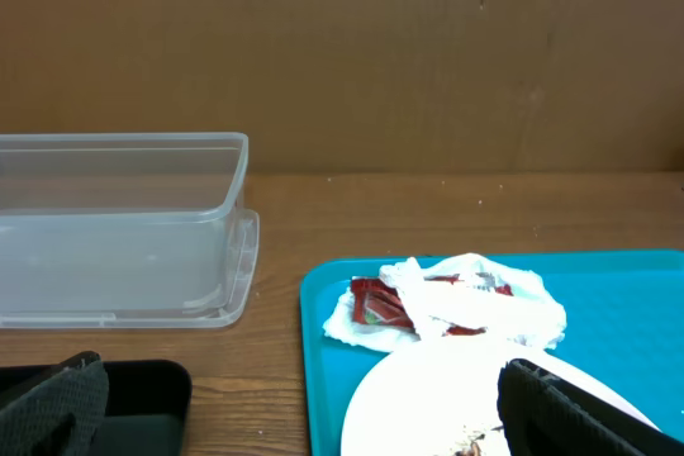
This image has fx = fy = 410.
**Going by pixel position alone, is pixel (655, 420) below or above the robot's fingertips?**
Below.

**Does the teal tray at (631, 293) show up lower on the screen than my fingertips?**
No.

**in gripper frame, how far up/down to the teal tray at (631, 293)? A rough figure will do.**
Down 14 cm.

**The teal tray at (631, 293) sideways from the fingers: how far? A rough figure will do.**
Right 30 cm.

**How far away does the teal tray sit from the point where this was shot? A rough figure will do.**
37 cm.

